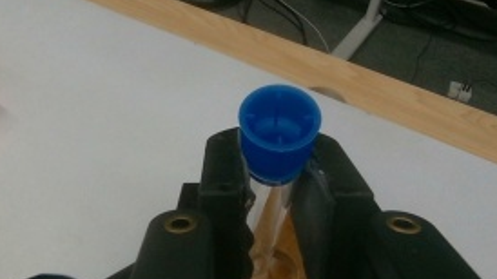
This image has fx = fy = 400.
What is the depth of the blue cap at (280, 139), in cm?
8.7
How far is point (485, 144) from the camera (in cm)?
38.1
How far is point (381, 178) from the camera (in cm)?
32.0
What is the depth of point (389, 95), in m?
0.42
